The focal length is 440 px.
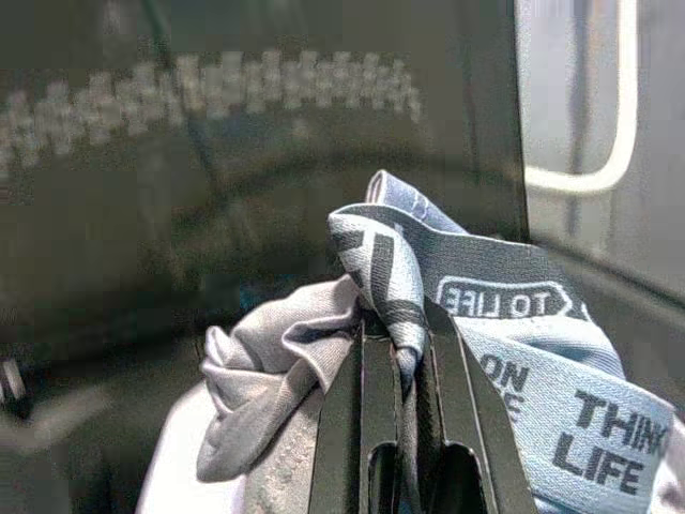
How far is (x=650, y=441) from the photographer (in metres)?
0.10

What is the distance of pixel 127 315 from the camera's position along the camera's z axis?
0.31 metres

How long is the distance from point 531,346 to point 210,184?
24.1 cm

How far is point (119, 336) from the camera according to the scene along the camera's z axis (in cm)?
29.8

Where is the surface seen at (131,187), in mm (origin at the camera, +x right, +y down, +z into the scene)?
(-139, -46, 281)

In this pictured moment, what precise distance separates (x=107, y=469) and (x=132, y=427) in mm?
27

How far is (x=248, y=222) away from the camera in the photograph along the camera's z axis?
1.026ft

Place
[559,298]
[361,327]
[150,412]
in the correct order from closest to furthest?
[361,327] < [559,298] < [150,412]

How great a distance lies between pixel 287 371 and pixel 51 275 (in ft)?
0.78

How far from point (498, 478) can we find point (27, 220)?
0.998 feet

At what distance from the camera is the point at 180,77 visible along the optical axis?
26.8cm

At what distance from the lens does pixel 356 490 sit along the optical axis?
0.208ft

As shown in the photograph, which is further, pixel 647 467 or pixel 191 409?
pixel 191 409

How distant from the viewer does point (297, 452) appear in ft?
0.35

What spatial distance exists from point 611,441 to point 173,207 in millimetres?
274

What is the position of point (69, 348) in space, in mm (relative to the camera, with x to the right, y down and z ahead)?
(-187, 60, 292)

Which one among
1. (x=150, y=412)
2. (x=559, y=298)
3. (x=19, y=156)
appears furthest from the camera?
(x=150, y=412)

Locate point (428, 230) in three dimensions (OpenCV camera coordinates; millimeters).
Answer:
(23, -8, 118)

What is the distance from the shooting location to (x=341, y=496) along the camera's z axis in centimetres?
6.3

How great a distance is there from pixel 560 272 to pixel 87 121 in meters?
0.27

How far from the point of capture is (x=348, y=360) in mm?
83

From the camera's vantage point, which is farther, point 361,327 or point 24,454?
point 24,454

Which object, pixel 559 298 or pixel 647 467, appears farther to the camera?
pixel 559 298
